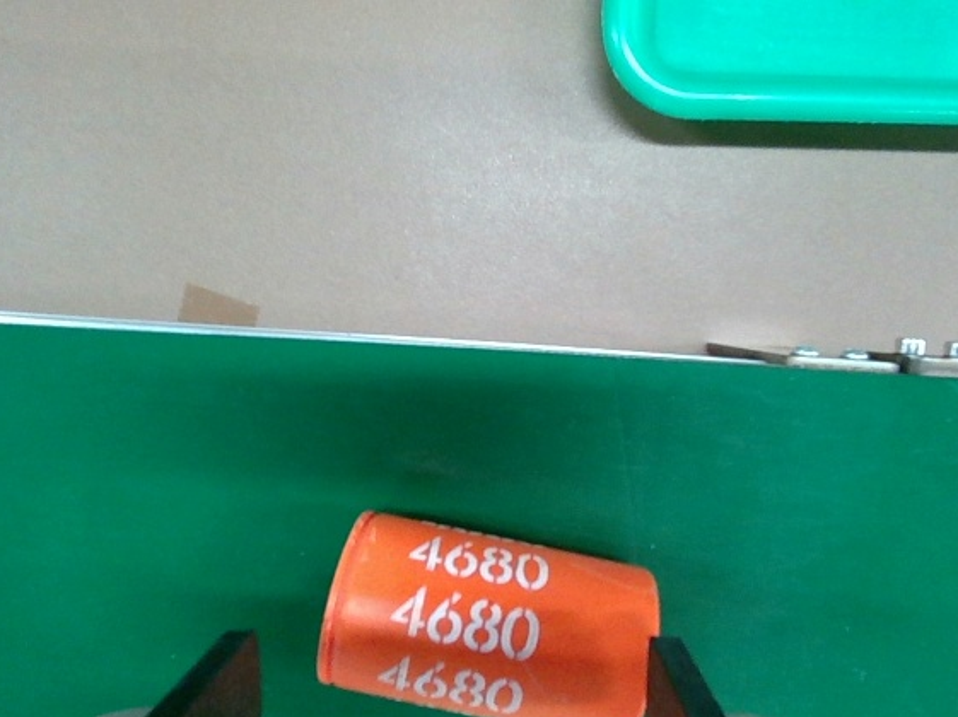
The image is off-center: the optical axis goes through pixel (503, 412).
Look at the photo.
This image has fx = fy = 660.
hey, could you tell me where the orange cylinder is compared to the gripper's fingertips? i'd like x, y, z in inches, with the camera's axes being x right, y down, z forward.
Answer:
(-0.1, -0.4, -0.1)
